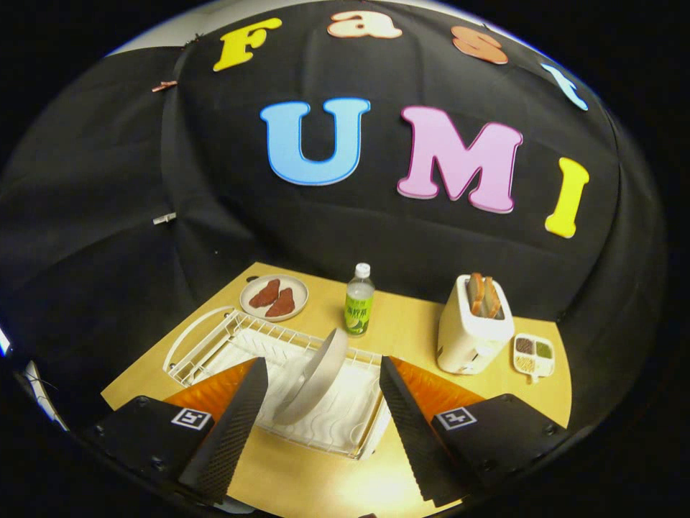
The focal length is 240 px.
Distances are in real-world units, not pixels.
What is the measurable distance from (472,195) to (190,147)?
100.3cm

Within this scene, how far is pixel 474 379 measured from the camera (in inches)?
16.40

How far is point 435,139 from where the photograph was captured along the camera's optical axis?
0.521 metres

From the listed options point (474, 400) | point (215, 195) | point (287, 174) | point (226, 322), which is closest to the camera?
point (474, 400)

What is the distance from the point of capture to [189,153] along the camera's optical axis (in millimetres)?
680

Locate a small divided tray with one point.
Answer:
(533, 355)

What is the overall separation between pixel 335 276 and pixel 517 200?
0.682 m

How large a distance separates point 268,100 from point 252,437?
3.219ft

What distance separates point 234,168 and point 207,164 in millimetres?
139

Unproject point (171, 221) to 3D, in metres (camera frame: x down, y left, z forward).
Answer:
(-0.189, 0.722, 0.783)

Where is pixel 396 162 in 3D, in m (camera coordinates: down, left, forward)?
(-0.303, -0.143, 0.584)

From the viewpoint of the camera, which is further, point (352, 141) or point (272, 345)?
point (352, 141)

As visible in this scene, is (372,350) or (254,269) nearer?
(372,350)

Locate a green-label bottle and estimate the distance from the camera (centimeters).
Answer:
[359, 300], 48.2 centimeters

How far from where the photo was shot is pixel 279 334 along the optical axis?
0.523m

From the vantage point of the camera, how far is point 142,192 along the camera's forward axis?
61.0 cm

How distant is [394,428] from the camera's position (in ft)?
1.051

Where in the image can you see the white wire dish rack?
(208, 344)

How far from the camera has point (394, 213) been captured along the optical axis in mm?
666

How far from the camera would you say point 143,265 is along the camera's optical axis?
686mm
